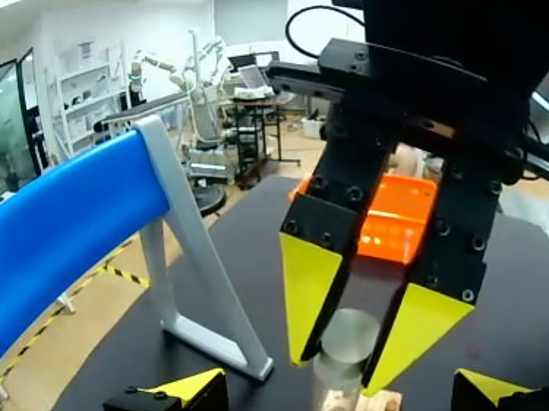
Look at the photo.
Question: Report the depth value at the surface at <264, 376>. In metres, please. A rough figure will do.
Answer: ~0.30 m

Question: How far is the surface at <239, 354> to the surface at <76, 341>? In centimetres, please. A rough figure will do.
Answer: ~153 cm

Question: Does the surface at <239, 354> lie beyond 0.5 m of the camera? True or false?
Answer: false

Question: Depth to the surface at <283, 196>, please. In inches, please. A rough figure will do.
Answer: ~27 in

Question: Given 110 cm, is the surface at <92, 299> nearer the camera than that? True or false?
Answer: false

